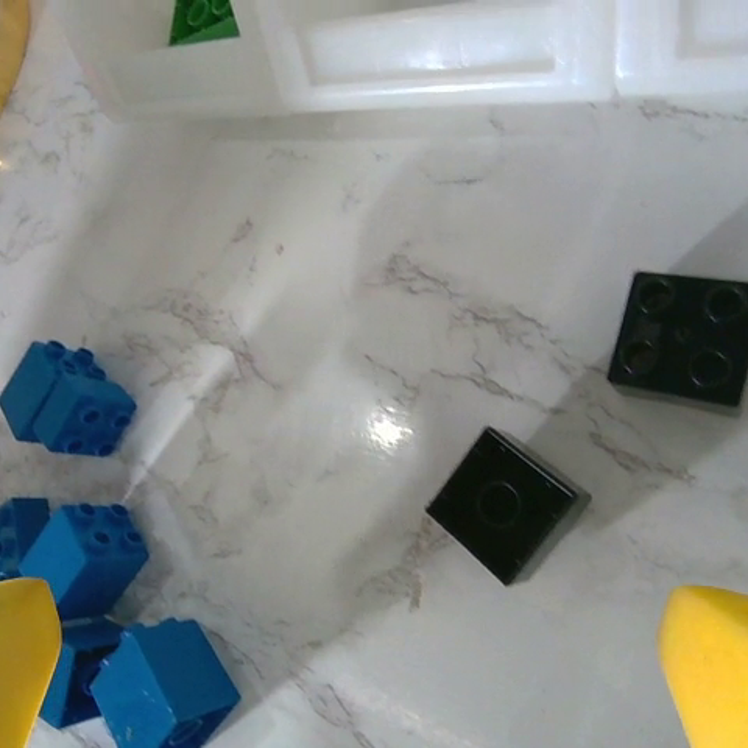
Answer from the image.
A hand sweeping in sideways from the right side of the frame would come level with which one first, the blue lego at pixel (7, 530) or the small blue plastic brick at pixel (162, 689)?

the small blue plastic brick

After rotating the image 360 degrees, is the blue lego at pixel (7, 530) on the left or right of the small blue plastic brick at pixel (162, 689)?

left

